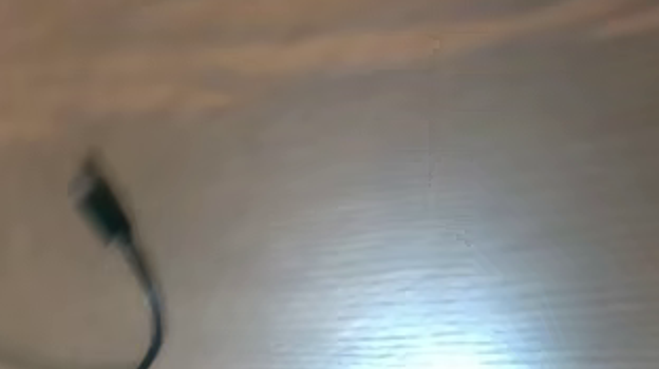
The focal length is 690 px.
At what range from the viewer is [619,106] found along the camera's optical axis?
0.896 feet

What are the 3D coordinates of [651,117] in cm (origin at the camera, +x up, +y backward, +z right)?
(2.6, -27.0, 12.6)

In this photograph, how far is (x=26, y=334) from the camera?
393mm

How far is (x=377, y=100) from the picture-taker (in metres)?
0.304

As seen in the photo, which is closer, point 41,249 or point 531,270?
point 531,270

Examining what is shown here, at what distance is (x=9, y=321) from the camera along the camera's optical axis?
0.396 meters

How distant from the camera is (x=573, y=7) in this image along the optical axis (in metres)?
0.274

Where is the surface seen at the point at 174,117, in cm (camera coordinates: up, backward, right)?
(3.2, -33.9, -7.5)

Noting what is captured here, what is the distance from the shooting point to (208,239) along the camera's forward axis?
0.343 metres

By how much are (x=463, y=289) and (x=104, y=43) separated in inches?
8.29

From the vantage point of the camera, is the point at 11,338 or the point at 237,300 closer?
the point at 237,300

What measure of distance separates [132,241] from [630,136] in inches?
9.59

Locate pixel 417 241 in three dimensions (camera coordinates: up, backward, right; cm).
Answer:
(-2.6, -30.8, 4.0)

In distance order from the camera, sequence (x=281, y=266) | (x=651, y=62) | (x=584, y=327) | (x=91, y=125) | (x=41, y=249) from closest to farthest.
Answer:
(x=651, y=62)
(x=584, y=327)
(x=281, y=266)
(x=91, y=125)
(x=41, y=249)

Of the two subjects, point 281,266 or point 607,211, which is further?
point 281,266

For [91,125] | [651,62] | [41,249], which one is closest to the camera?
[651,62]

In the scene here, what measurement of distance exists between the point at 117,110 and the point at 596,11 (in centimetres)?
22.6

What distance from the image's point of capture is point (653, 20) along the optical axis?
26.5 cm

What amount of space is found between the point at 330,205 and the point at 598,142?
11.9 centimetres

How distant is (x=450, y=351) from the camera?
311mm

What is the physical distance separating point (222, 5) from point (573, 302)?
8.05 inches

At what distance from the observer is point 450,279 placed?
305 millimetres

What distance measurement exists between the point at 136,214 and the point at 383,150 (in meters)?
0.136
